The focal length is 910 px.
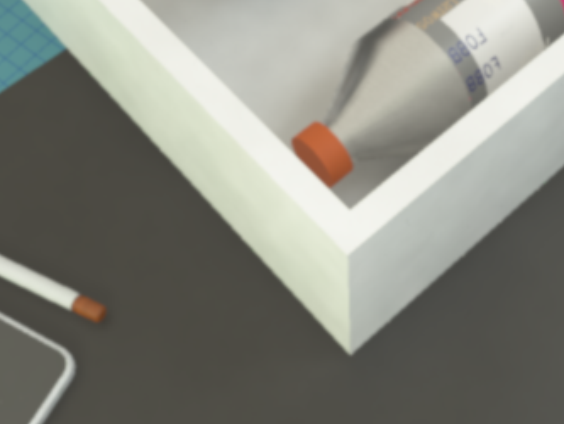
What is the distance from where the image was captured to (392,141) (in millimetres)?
426

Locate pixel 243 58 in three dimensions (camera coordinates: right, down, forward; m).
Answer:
(-0.021, -0.085, 0.502)

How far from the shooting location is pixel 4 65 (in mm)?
515

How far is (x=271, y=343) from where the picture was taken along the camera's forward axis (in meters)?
0.43

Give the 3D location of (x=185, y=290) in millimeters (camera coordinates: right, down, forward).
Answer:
(-46, 38, 449)

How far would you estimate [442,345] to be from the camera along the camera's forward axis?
1.402 feet

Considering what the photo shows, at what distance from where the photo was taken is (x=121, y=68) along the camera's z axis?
433 mm

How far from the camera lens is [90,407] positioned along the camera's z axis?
1.405 feet

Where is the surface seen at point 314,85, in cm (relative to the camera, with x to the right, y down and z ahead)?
(1.7, -6.8, 49.1)

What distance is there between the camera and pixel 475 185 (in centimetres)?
37.2

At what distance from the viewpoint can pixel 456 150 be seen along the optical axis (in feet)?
1.10

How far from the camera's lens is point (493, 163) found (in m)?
0.37
